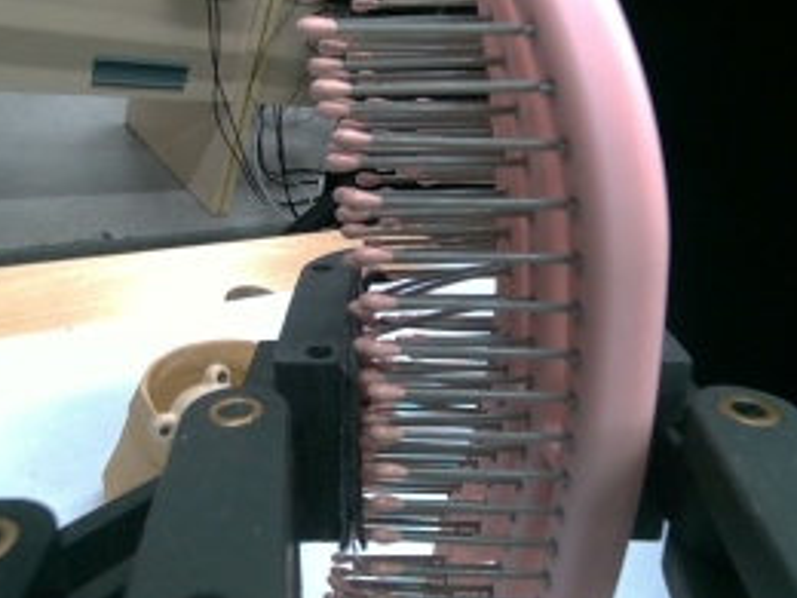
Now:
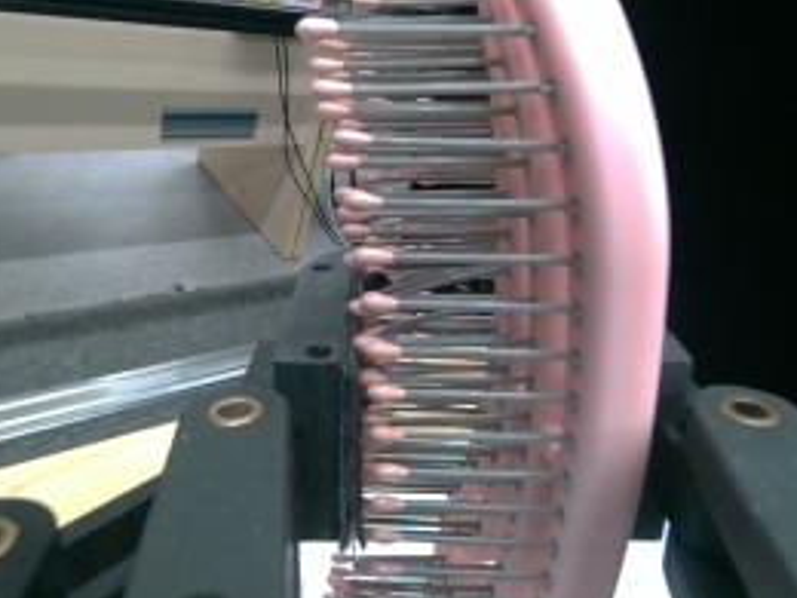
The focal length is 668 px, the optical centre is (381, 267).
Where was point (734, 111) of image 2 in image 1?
hidden
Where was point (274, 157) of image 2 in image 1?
[203, 114]
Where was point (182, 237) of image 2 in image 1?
[109, 190]
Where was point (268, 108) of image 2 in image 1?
[198, 63]
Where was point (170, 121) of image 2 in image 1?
[101, 68]
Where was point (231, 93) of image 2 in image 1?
[163, 45]
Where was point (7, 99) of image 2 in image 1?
out of view
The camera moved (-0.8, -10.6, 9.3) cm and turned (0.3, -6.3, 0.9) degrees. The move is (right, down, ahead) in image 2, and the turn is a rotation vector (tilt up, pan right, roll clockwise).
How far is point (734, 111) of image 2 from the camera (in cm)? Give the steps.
Match in image 1: hidden, so can't triangulate
Depth: about 114.5 cm
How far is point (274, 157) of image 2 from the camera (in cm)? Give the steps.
Match in image 1: (203, 114)
Lens distortion: small
Without the rotation = (203, 114) rotated by (-0.3, 6.3, -0.9) degrees = (278, 123)
Shift in y = 123 - 157 = -34 px
Pixels from centre = 123 - 267 = -144 px
Depth = (focal length * move down - pixels from centre * move ahead) / shift = (668 * (-10.6) - (-144) * 9.3) / (-34) = (-7080.8 - (-1339.2)) / (-34) = -5741.6 / (-34) = 168.9 cm
